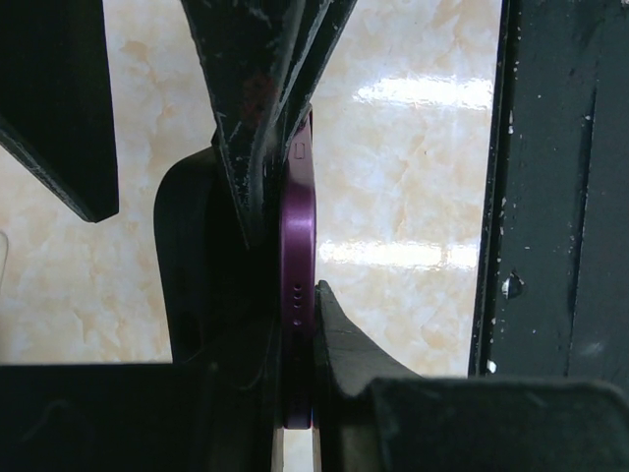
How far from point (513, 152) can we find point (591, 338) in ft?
0.51

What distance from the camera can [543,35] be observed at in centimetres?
32.7

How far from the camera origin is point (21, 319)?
0.32 m

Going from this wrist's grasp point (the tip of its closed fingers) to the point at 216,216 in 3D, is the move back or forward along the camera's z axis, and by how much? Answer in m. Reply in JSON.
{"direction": "back", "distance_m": 0.052}

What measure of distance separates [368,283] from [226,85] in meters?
0.28

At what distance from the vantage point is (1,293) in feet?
1.05

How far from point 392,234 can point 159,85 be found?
0.698ft

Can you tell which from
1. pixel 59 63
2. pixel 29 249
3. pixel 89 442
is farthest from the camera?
pixel 29 249

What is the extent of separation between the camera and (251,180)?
3.52 inches

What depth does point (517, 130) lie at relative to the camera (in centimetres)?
33.1

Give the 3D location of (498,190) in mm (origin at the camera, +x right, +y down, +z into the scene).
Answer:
(142, -35, 334)

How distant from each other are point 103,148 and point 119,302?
0.784ft

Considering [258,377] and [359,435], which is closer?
[359,435]

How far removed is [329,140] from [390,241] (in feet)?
0.30

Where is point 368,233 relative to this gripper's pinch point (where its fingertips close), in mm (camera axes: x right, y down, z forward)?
(47, -21, 183)

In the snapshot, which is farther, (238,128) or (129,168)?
(129,168)

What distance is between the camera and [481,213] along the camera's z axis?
33.5cm

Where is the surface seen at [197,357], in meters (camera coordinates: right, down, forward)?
(-0.022, 0.023, 0.079)

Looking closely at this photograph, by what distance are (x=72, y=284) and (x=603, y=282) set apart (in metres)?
0.41

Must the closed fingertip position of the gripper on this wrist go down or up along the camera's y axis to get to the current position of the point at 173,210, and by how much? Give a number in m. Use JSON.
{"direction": "up", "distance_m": 0.025}

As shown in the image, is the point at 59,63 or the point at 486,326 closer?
the point at 59,63

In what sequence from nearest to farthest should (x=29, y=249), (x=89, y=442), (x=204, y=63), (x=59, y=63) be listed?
(x=89, y=442) → (x=204, y=63) → (x=59, y=63) → (x=29, y=249)

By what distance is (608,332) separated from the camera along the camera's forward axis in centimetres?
33.7

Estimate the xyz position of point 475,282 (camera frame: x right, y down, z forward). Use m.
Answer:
(0.125, 0.037, 0.338)

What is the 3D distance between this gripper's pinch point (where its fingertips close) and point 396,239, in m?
0.20

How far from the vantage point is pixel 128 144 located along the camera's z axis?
0.32 m

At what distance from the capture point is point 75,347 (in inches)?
12.84
